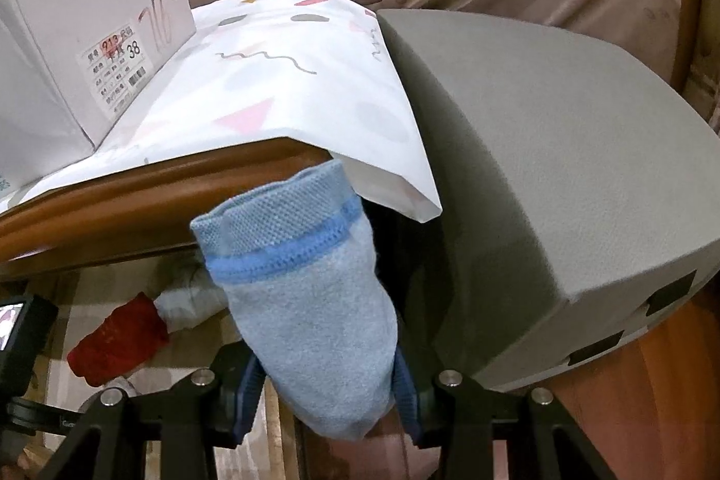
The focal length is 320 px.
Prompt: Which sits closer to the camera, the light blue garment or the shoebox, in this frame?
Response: The light blue garment is in front.

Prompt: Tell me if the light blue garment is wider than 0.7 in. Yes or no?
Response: yes

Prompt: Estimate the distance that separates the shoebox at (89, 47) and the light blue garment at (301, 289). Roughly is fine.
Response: About 7 in apart.

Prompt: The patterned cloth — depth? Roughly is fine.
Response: Estimated at 5 in.

